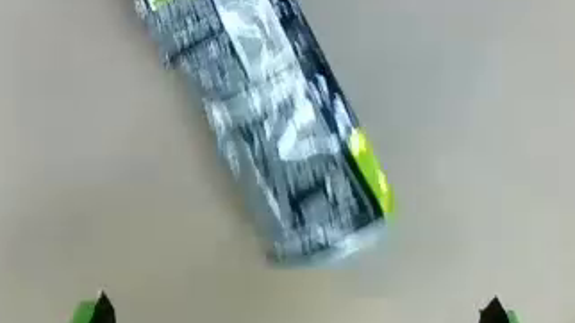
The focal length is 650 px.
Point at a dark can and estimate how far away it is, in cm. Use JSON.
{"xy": [215, 2], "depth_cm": 19.6}
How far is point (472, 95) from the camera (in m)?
0.252
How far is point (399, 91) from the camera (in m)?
0.250
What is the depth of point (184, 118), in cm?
24.6
